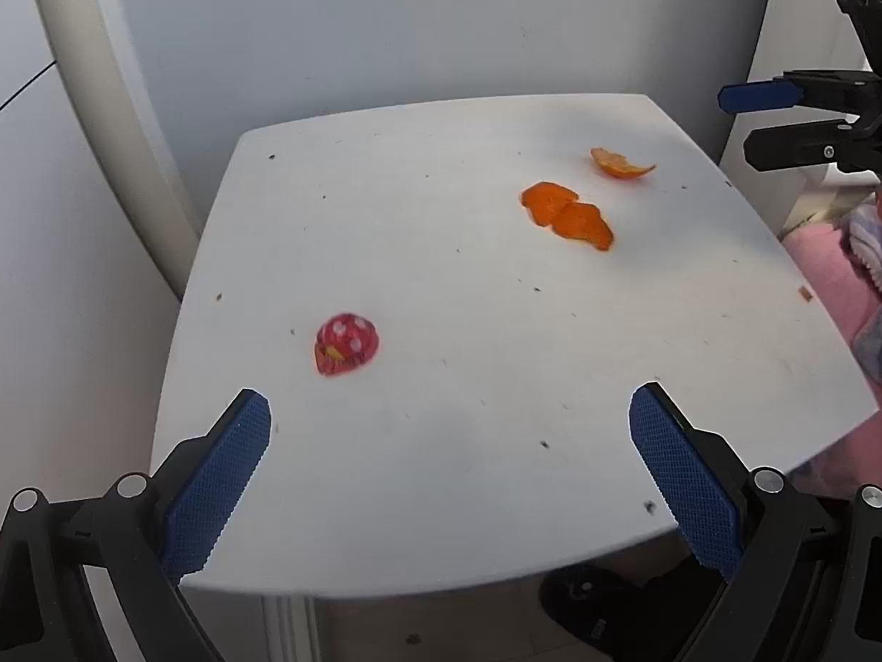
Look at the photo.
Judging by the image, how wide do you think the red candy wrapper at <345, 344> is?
approx. 3.1 cm
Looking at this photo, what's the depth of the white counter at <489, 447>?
approx. 16.8 cm
